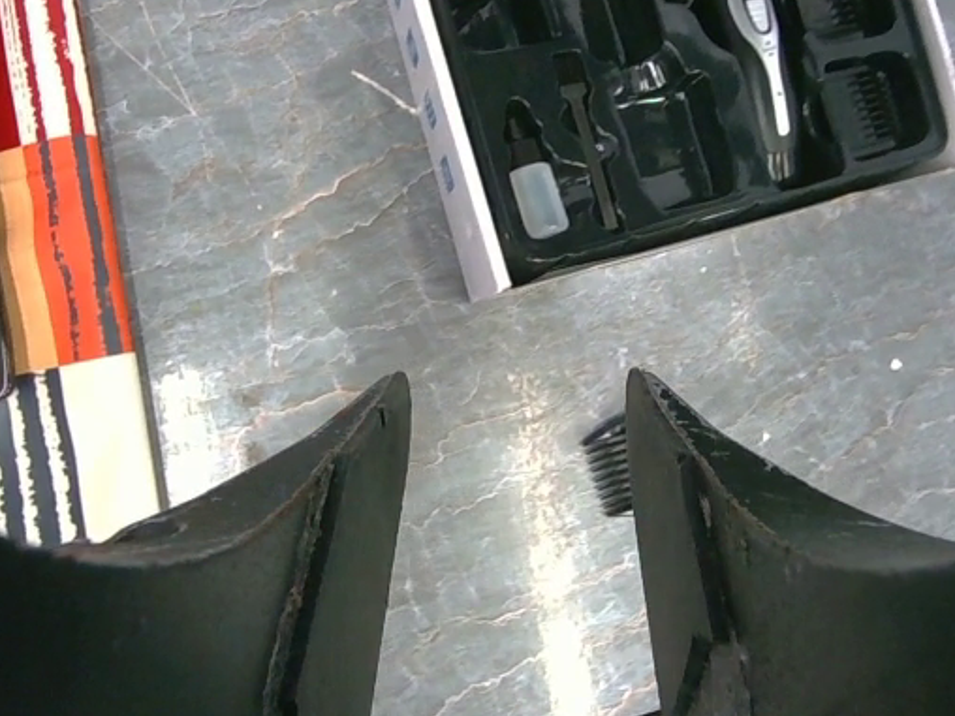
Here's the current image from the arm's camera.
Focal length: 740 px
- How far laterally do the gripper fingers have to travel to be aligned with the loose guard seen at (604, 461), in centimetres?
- Around 4.1 centimetres right.
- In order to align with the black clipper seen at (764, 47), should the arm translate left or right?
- Right, that's it.
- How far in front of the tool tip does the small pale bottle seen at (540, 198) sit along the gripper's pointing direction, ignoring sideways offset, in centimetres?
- Approx. 15.4 centimetres.
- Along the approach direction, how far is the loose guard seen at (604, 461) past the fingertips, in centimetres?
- About 8.9 centimetres along the axis.
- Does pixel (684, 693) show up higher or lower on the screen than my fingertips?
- Pixel (684, 693) is lower in the image.
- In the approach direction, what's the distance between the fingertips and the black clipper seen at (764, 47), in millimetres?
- 244 millimetres ahead.
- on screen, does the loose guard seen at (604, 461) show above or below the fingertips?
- The loose guard seen at (604, 461) appears below the fingertips in the frame.
